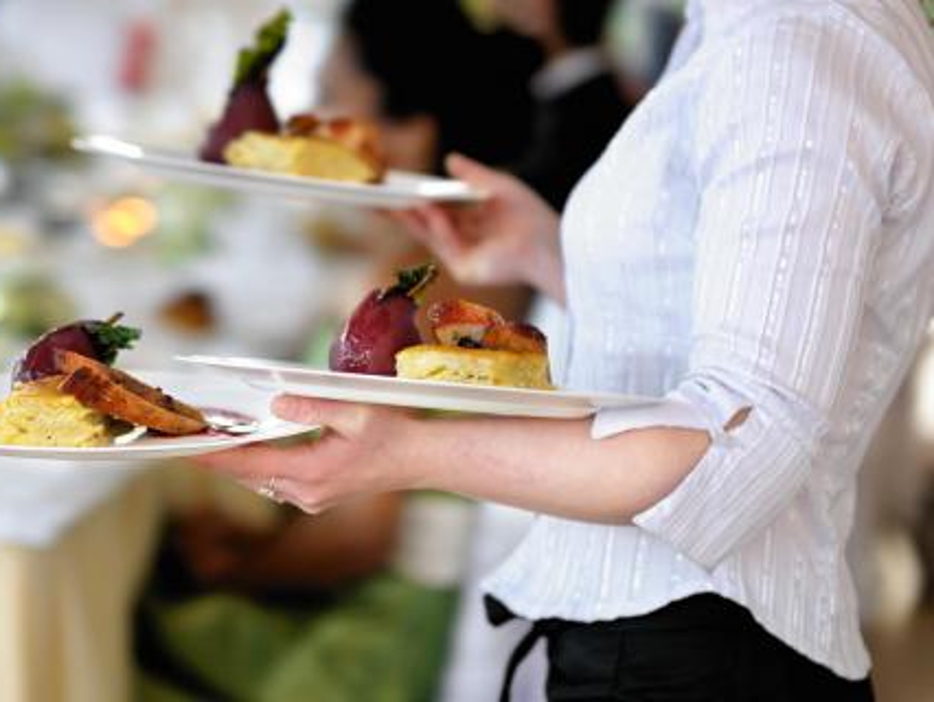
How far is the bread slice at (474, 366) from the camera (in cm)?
179.8
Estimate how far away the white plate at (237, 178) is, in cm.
220.3
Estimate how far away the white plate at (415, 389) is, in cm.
170.9
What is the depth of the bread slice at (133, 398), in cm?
183.4
